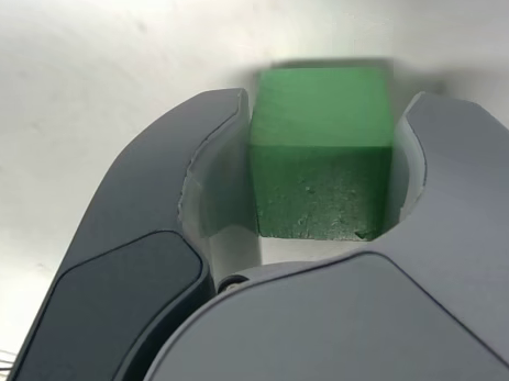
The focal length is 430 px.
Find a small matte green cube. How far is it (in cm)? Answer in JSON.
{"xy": [320, 152], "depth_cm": 10.9}
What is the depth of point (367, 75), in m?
0.134
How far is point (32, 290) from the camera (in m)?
0.307
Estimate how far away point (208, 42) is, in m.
0.163
